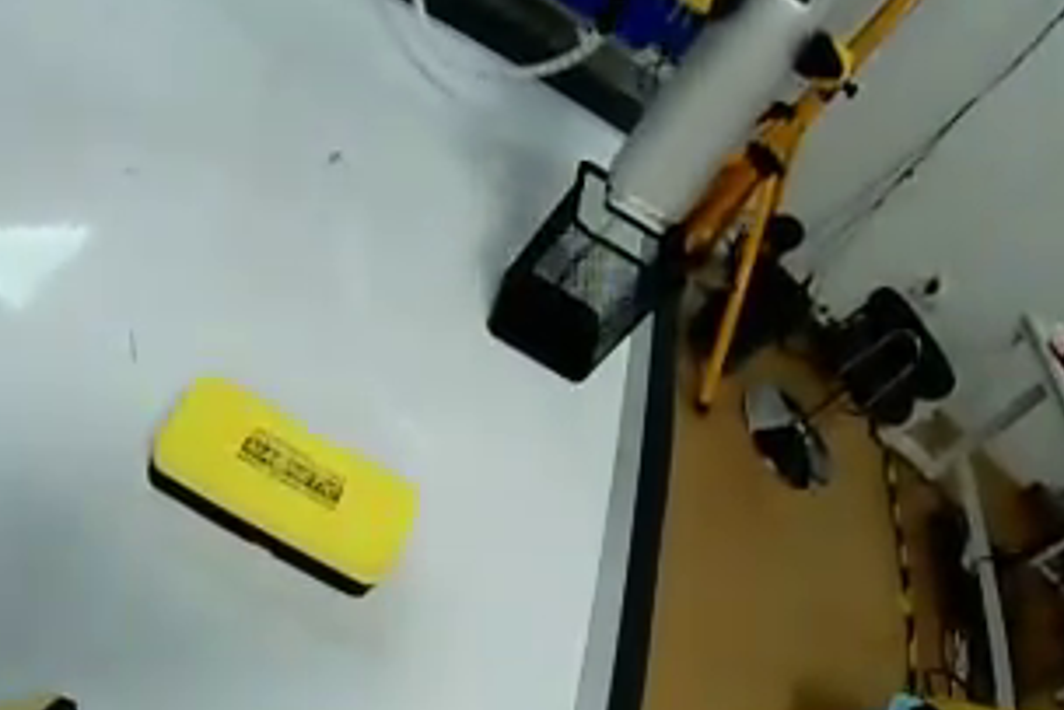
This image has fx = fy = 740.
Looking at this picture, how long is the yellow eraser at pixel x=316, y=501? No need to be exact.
11 cm
